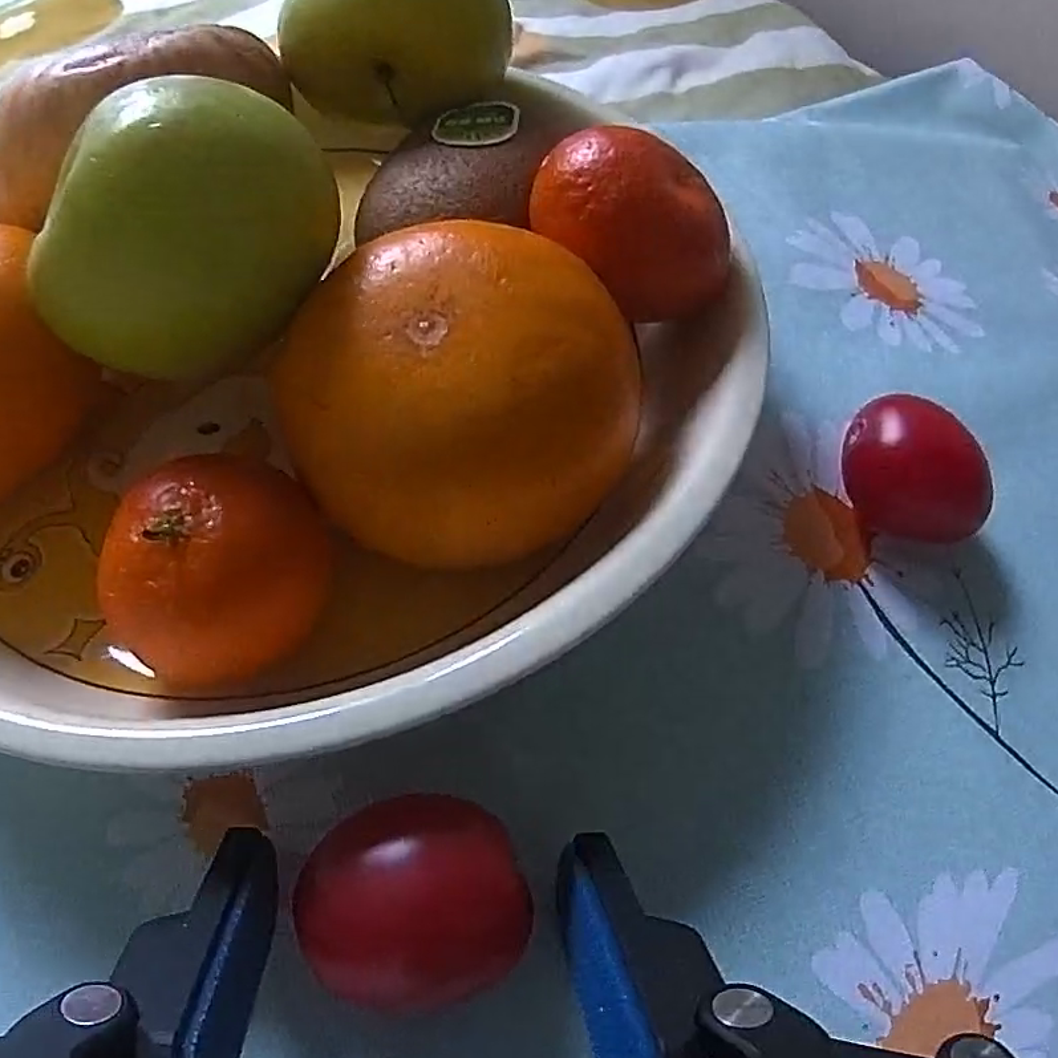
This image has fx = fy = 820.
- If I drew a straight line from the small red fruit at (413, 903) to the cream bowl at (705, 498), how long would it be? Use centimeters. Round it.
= 7
